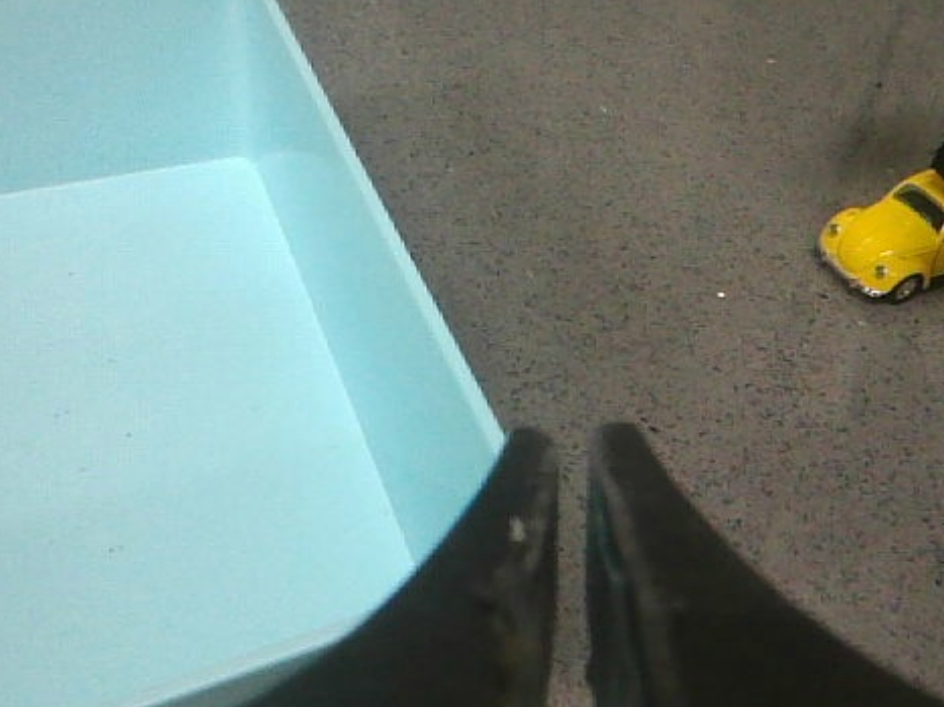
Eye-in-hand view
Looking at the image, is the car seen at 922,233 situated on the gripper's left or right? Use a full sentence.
Aligning the TCP with the car seen at 922,233 requires a shift to the right.

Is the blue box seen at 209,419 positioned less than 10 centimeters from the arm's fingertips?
no

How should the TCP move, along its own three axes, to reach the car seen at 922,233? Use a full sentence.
The hand-frame displacement from the fingertips to the car seen at 922,233 is 16.3 centimeters right, 7.4 centimeters down and 32.6 centimeters forward.

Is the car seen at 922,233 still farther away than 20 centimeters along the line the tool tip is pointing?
yes

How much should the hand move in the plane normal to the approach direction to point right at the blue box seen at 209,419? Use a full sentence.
In gripper coordinates, pointing the fingers straight at the blue box seen at 209,419 calls for a shift of 12.8 centimeters left and 10.8 centimeters down.

